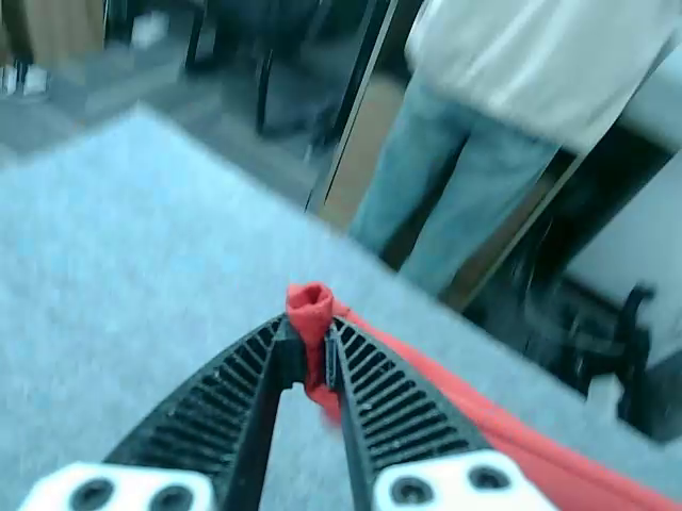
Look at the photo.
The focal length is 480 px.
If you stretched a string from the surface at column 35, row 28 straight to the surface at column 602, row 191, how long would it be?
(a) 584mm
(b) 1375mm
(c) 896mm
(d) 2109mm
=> d
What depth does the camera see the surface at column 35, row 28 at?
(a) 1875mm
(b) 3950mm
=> a
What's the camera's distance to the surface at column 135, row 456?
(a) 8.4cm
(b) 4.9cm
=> a
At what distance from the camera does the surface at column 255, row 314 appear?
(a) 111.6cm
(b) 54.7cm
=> b
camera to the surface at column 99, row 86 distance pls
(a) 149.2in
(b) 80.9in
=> b
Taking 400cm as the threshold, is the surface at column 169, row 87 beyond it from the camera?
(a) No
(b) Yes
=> a
